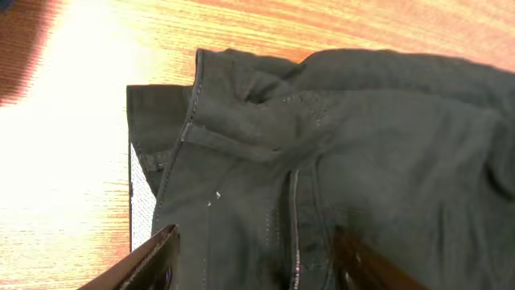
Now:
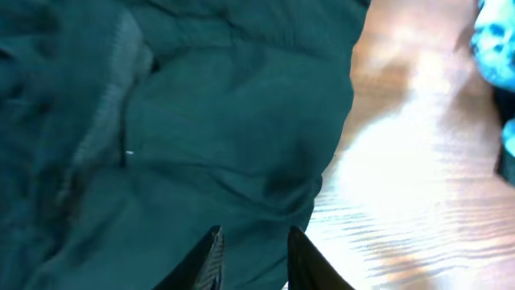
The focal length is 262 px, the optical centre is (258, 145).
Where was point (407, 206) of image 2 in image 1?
out of view
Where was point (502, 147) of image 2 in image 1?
out of view
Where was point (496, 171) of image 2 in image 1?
out of view
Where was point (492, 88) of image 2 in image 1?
out of view
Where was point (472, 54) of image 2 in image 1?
out of view
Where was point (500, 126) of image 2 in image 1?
out of view
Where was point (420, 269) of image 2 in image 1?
out of view
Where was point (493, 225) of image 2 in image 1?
out of view
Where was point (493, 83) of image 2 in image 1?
out of view
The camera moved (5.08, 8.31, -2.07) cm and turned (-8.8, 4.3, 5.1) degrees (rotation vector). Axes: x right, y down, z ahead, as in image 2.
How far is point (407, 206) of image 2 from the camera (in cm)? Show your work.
In image 1: out of view, so can't triangulate
Depth ≈ 34.6 cm
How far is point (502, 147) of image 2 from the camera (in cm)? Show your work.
In image 1: out of view, so can't triangulate
Depth ≈ 40.9 cm
